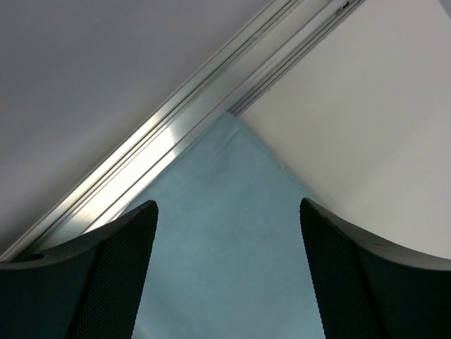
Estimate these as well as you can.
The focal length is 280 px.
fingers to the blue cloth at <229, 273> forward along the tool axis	9 mm
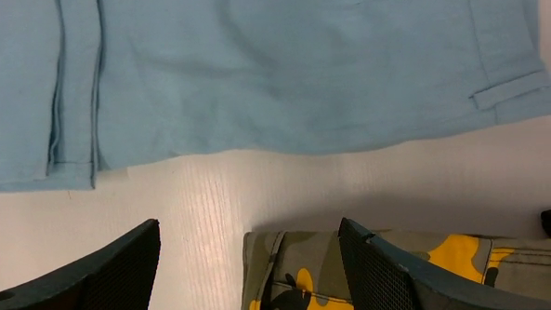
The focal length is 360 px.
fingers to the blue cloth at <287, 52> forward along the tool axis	219 mm
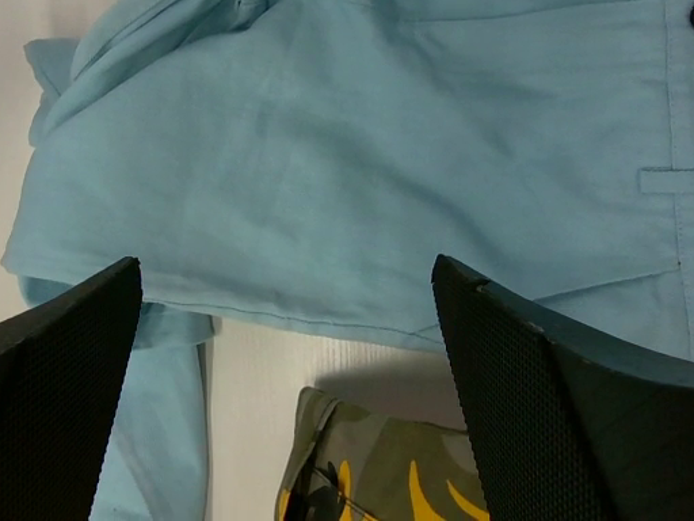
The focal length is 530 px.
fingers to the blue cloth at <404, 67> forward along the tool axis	214 mm
